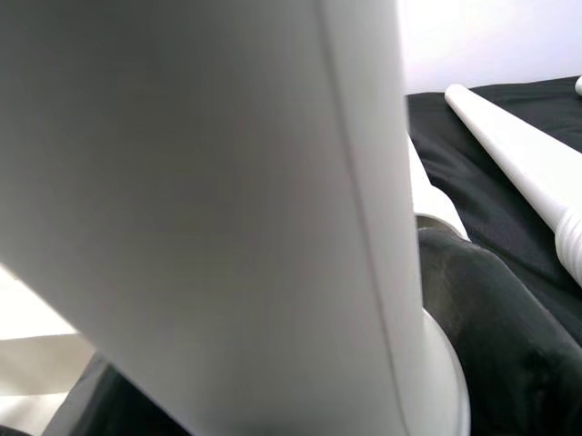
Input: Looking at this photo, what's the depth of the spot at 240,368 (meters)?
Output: Around 0.062m.
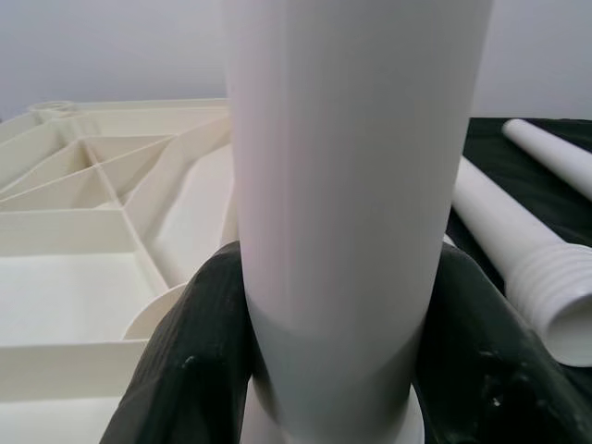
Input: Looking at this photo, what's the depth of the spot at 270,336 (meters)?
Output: Around 0.062m.
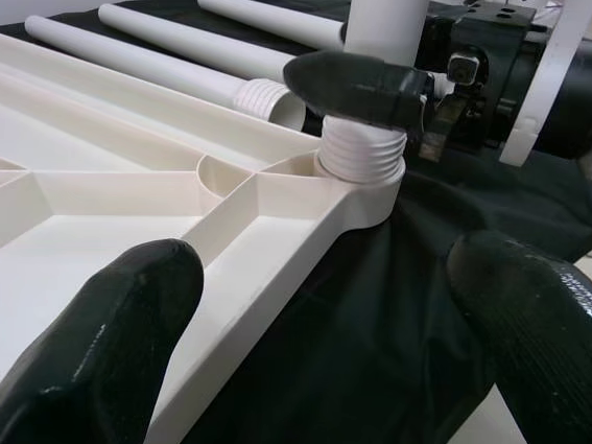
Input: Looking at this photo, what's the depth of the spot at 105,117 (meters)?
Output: Around 0.274m.
